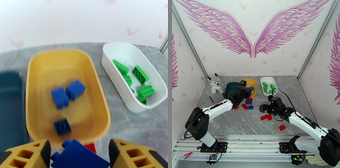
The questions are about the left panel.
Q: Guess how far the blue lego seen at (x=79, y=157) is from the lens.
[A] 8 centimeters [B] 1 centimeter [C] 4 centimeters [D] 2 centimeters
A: [A] 8 centimeters
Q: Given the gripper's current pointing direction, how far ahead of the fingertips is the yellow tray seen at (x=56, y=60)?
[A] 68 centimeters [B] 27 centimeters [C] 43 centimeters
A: [B] 27 centimeters
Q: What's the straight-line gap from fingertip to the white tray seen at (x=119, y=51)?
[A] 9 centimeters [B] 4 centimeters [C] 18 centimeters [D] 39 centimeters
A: [D] 39 centimeters
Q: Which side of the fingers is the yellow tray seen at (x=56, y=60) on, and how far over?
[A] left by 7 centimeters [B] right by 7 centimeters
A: [A] left by 7 centimeters
